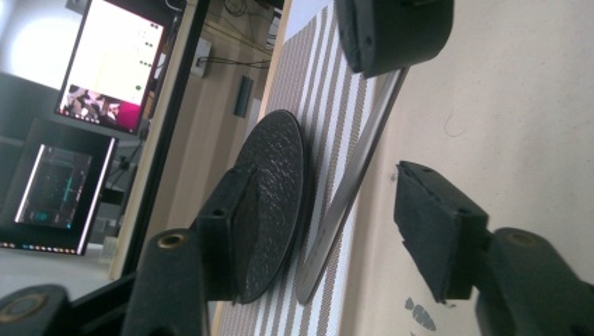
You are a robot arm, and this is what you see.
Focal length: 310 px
### At what distance from the camera does point (x=65, y=98) appear?
(A) 2.17 metres (B) 3.30 metres (C) 1.43 metres (D) 0.94 metres
C

### How far off is point (x=115, y=254) from whoever took this picture?
(A) 1.96 metres (B) 1.20 metres (C) 0.73 metres (D) 3.22 metres
B

### Let me know how far beyond point (x=357, y=123) point (x=252, y=109) sits along the viewing direction.
(A) 0.29 metres (B) 0.79 metres (C) 1.30 metres (D) 0.48 metres
C

### How far from the camera would you say point (x=72, y=52) is?
(A) 0.95 metres (B) 0.63 metres (C) 1.44 metres (D) 0.42 metres
C

### Which is the far one, point (x=73, y=17) or point (x=188, y=86)?
(A) point (x=73, y=17) (B) point (x=188, y=86)
A

